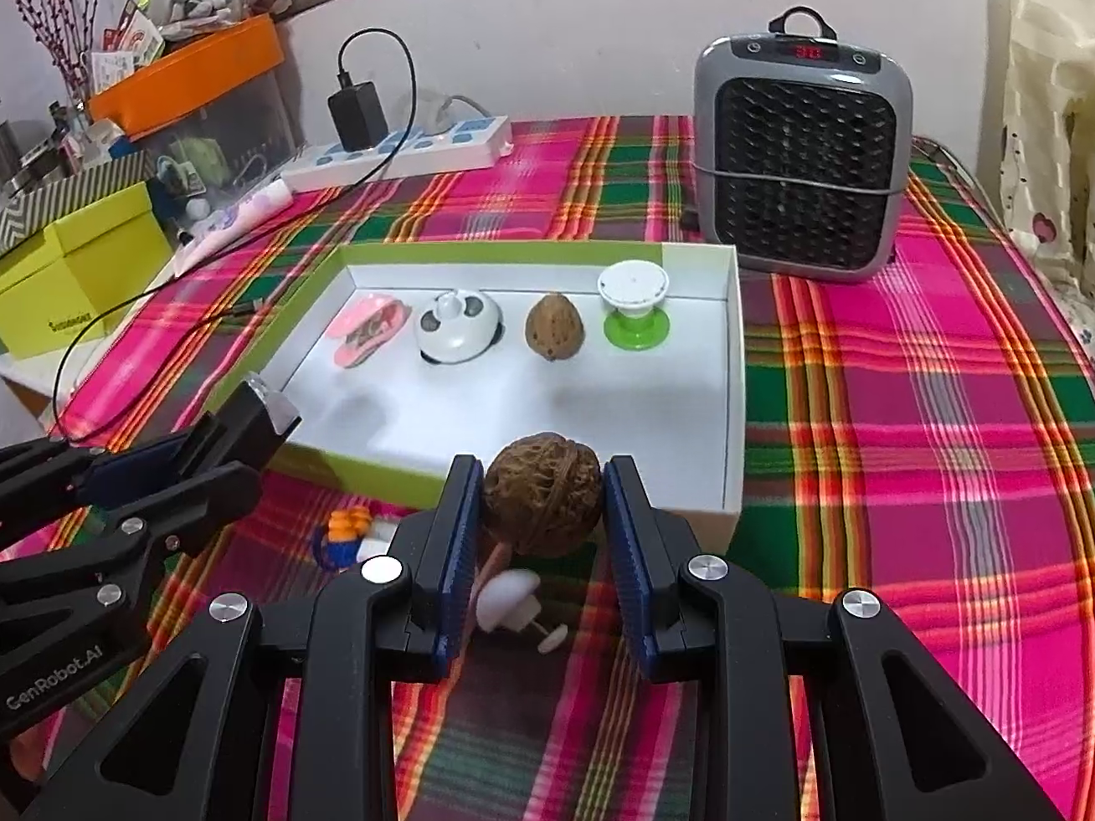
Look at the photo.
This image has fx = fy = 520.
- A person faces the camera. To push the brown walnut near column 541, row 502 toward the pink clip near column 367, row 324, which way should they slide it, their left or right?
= right
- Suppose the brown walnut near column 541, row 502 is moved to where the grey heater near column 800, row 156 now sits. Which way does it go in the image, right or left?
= right
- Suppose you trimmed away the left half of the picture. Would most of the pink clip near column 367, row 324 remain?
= no
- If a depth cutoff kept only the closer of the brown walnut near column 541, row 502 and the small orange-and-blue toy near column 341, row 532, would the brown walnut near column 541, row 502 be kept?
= yes
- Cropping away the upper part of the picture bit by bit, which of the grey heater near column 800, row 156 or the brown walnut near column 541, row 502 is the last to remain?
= the brown walnut
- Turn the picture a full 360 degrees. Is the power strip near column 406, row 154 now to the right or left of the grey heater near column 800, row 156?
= left
